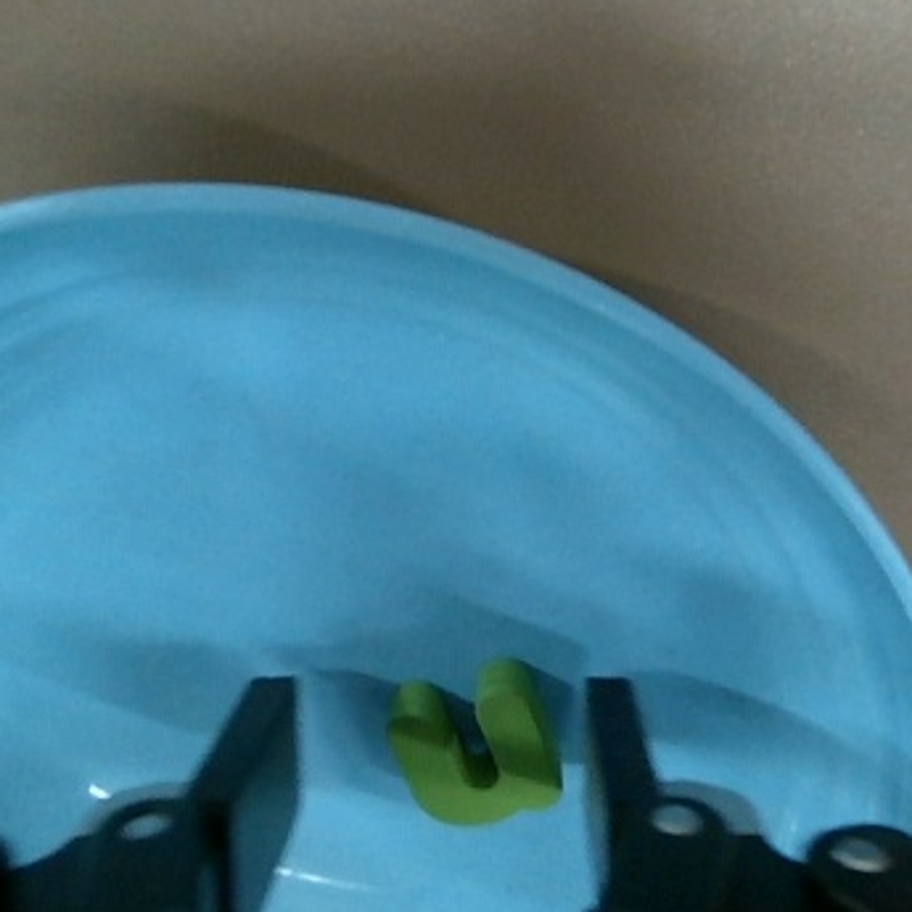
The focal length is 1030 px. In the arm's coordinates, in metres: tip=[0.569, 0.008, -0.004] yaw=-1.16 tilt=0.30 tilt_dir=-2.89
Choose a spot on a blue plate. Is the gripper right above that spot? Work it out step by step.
Blue plate: pixel (75, 463)
Going straight down, the gripper lands at: (438, 731)
Error right in the picture ≈ -0.050 m
Error up in the picture ≈ 0.049 m
Picture right, in the arm's axes = (cos(yaw), sin(yaw)) = (cos(-1.16), sin(-1.16)) = (0.399, -0.917)
Picture up, in the arm's axes = (-sin(yaw), cos(yaw)) = (0.917, 0.399)
Move = error right * picture right + error up * picture up = -0.050 * (0.399, -0.917) + 0.049 * (0.917, 0.399) = (0.025, 0.065) m
Goal = tip + move = (0.569, 0.008) + (0.025, 0.065) = (0.594, 0.073) m
Distance to move = sqrt(0.025^2 + 0.065^2) = 0.070 m
Lined up (within 0.02 m)? 0.070 >= 0.02, so no
